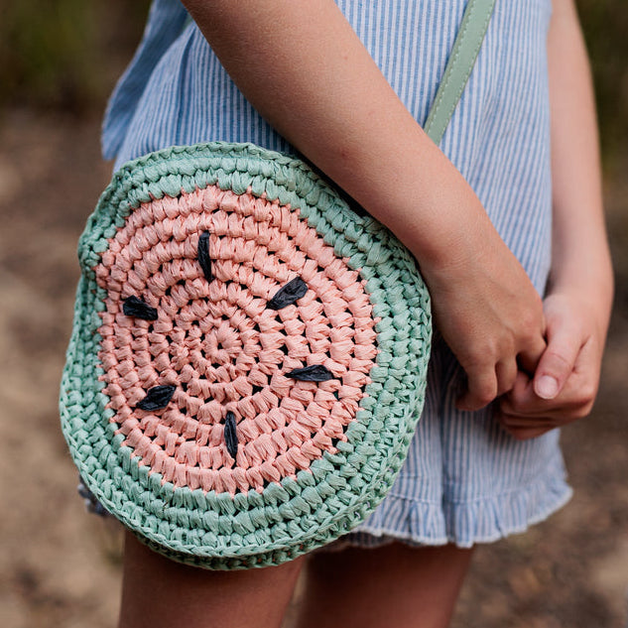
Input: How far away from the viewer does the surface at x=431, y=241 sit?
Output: roughly 18.6 in
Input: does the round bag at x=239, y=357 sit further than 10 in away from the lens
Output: yes
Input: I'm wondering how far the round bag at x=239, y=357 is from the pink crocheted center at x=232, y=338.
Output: roughly 0.3 in
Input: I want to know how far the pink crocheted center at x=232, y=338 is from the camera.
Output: roughly 18.8 in
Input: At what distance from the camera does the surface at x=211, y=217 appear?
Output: roughly 18.7 in
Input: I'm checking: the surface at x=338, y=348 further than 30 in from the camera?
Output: no
